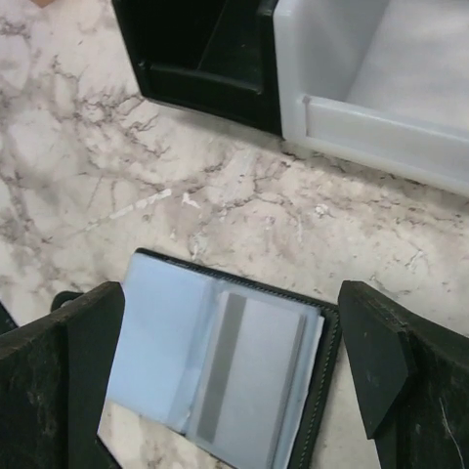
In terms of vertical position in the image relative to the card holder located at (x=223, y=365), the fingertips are further up.
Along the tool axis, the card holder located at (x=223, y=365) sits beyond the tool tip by 0.018 m.
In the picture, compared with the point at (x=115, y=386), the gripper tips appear higher.
